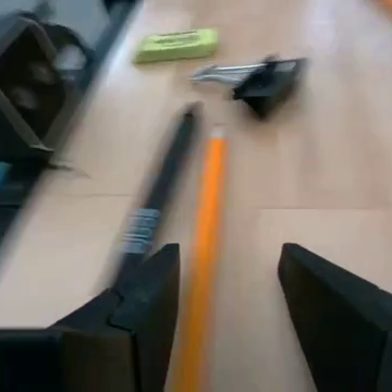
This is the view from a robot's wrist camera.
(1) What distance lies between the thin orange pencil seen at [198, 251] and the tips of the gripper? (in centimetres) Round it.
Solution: About 1 centimetre straight-line.
